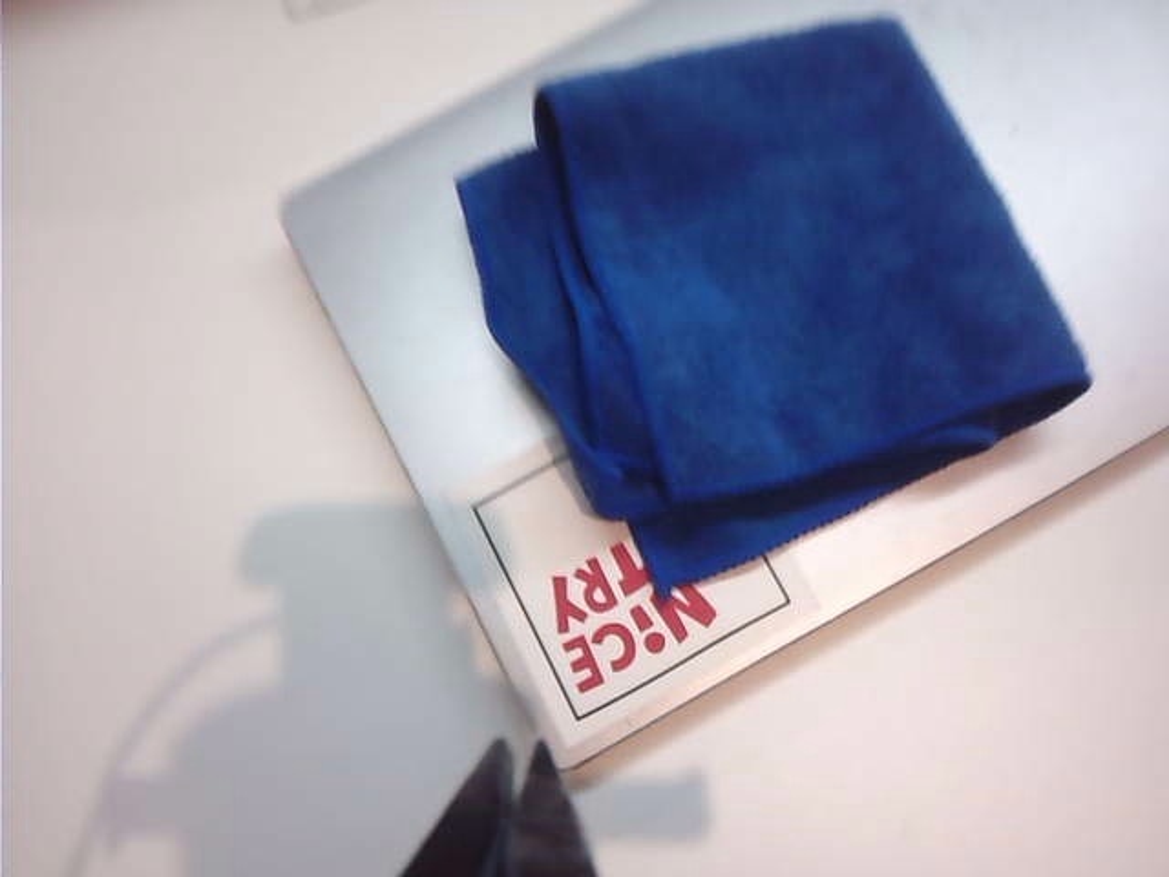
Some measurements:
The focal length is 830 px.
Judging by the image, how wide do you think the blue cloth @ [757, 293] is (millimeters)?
156
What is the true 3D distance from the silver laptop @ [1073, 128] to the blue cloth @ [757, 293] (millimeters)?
137
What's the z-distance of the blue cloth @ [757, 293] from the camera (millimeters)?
266
